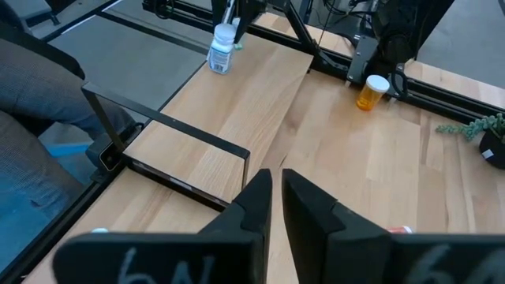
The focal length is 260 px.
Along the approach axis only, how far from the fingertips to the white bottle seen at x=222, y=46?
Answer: Roughly 401 mm ahead of the tips.
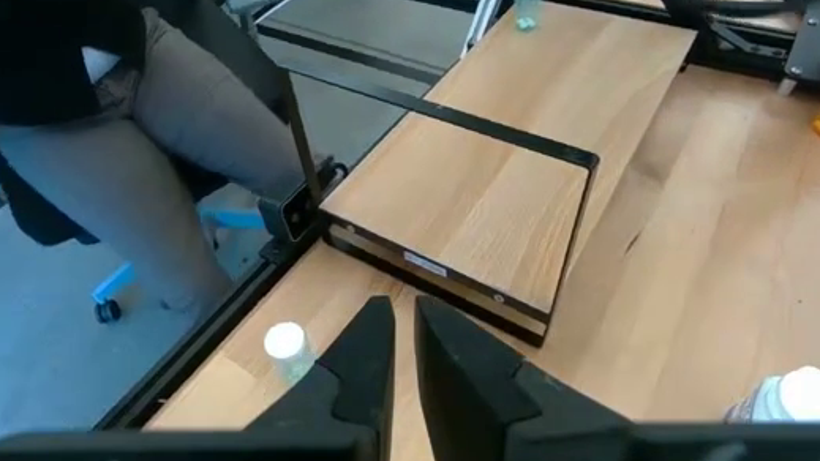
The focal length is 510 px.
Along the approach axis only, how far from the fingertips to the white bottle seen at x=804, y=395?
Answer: Roughly 109 mm ahead of the tips.
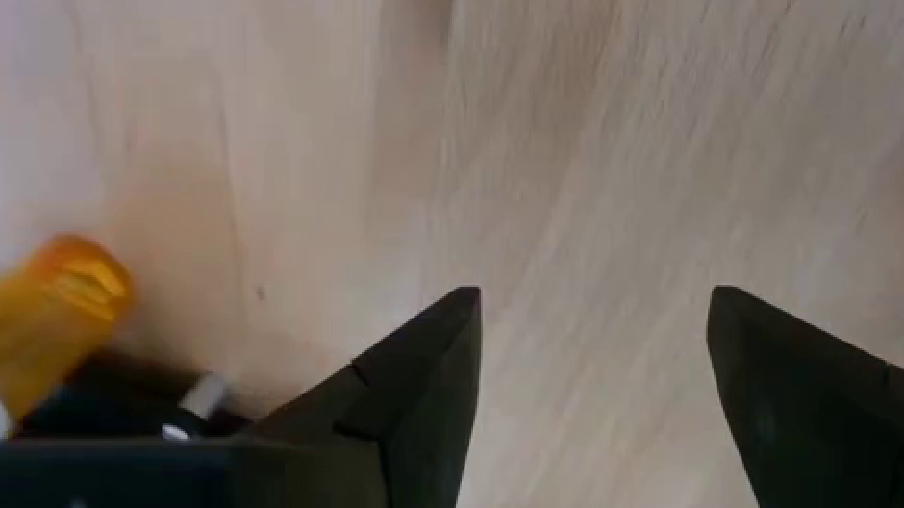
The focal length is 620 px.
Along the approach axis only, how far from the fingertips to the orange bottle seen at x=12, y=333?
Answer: Roughly 77 mm ahead of the tips.
